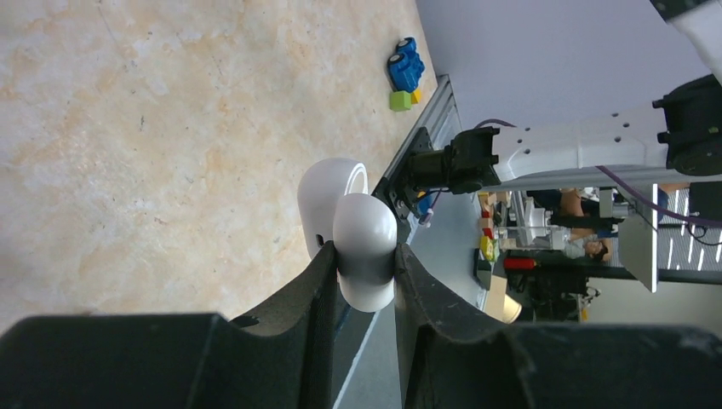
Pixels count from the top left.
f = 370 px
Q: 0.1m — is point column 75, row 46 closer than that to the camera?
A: No
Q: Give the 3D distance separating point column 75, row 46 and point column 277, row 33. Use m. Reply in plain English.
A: Looks like 0.189m.
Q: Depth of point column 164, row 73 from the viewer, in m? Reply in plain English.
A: 0.269m.
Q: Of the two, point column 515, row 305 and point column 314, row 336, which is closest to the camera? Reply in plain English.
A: point column 314, row 336
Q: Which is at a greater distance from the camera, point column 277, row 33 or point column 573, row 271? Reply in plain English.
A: I think point column 573, row 271.
